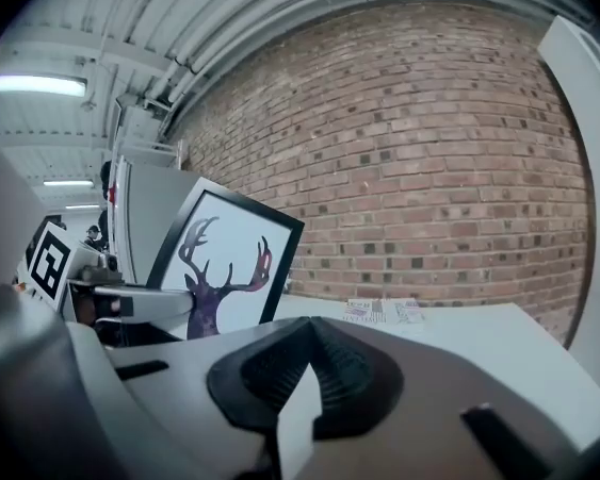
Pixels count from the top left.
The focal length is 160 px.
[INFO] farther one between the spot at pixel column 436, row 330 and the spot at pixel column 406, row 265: the spot at pixel column 406, row 265
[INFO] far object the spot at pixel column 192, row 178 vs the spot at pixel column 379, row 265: the spot at pixel column 192, row 178
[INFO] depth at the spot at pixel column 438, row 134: 15.6 in
